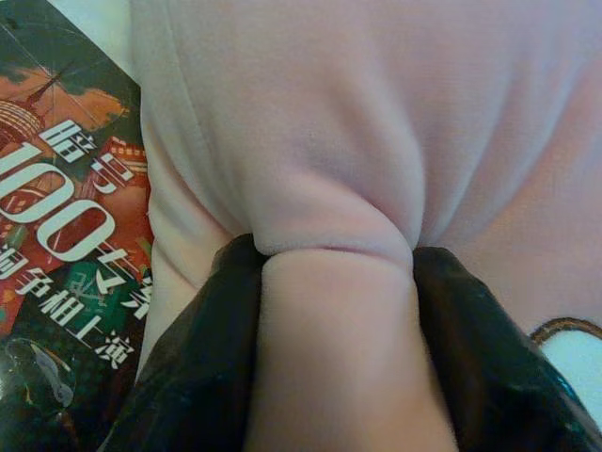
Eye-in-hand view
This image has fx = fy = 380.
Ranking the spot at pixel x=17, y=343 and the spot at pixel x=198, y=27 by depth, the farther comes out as the spot at pixel x=17, y=343.
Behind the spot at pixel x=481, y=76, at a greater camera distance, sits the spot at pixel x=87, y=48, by 3.0 inches.
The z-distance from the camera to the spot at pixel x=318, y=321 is 2.7 inches.
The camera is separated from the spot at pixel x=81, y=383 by 4.1 inches.
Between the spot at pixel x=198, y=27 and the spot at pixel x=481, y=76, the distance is 2.1 inches.
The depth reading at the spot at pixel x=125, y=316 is 4.5 inches.
